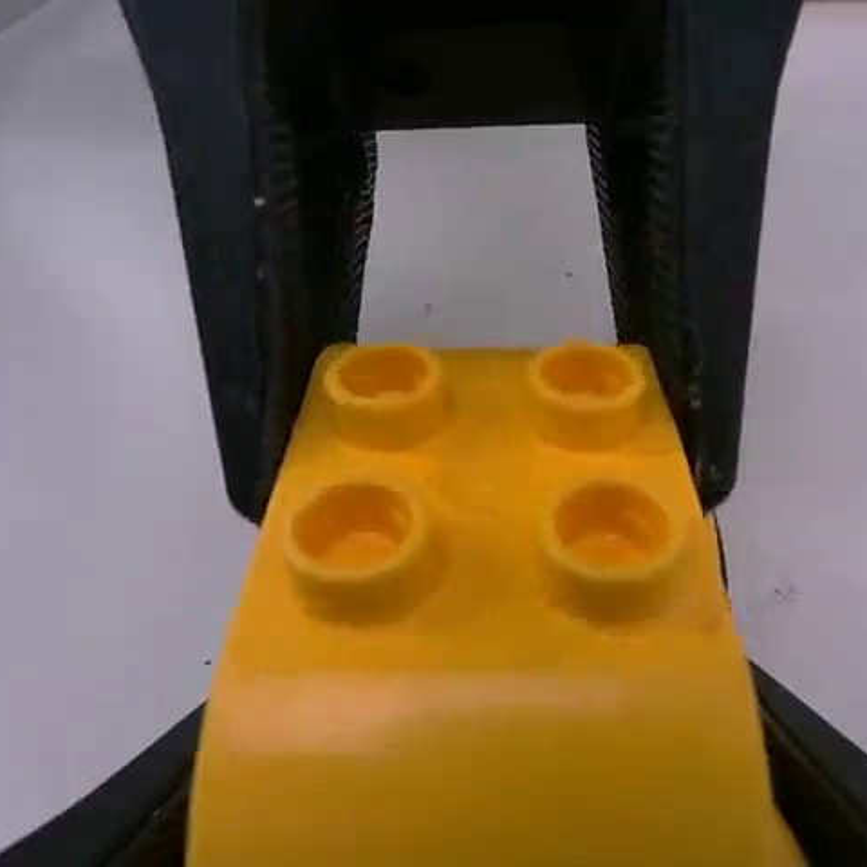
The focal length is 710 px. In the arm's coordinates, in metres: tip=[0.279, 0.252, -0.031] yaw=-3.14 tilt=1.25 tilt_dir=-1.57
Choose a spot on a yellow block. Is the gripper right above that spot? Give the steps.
Yellow block: pixel (481, 634)
Going straight down, the gripper lands at: (507, 701)
Offset right in the picture ≈ -0.002 m
Offset up in the picture ≈ -0.014 m (measured in the arm's xy plane; from this camera angle, the point appears above the landing spot)
Picture right, in the arm's axes = (cos(yaw), sin(yaw)) = (cos(-3.14), sin(-3.14)) = (-1.000, -0.002)
Picture up, in the arm's axes = (-sin(yaw), cos(yaw)) = (0.002, -1.000)
Move = offset right × picture right + offset up × picture up = -0.002 × (-1.000, -0.002) + (-0.014) × (0.002, -1.000) = (0.002, 0.014) m
Goal = tip + move = (0.279, 0.252) + (0.002, 0.014) = (0.281, 0.266) m
Length of the move = √(0.002² + 0.014²) = 0.014 m
Lined up (within 0.02 m)? 0.014 < 0.02, so yes
